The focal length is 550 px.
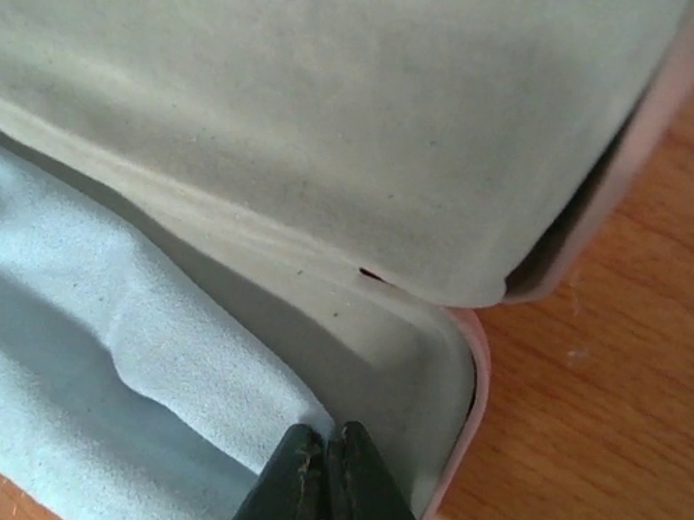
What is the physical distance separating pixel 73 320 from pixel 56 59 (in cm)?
5.4

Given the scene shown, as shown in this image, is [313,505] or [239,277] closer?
[313,505]

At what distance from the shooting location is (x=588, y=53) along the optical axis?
0.226 ft

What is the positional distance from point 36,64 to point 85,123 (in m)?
0.019

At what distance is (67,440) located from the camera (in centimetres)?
10.6

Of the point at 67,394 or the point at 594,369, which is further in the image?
the point at 67,394

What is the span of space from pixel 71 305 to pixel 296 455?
62mm

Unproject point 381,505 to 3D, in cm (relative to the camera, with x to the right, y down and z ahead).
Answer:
(0.4, 2.9, 6.4)

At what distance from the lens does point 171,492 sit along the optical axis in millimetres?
102

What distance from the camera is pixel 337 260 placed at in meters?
0.088

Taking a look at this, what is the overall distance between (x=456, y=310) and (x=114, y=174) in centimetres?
6.9

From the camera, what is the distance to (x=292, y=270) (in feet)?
0.309

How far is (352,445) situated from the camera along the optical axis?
81 millimetres

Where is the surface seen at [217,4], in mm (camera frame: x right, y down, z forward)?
(-21, -42, 88)

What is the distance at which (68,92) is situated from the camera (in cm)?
10.7

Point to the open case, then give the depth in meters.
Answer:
(476,380), 0.088 meters

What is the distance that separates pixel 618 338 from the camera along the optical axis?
8.7cm

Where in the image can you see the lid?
(292, 81)
